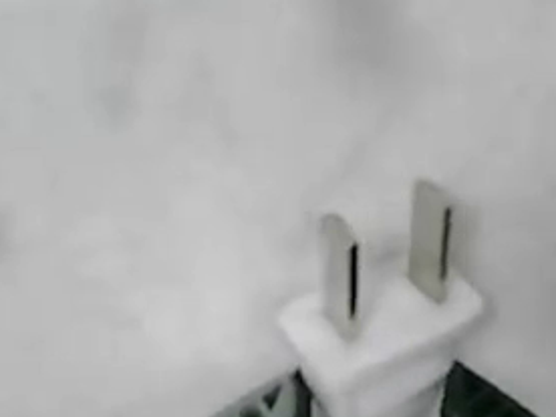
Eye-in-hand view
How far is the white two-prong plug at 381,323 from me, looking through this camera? 0.119 m.
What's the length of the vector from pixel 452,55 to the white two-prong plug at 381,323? 0.037 m.
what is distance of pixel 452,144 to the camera 0.109 m.
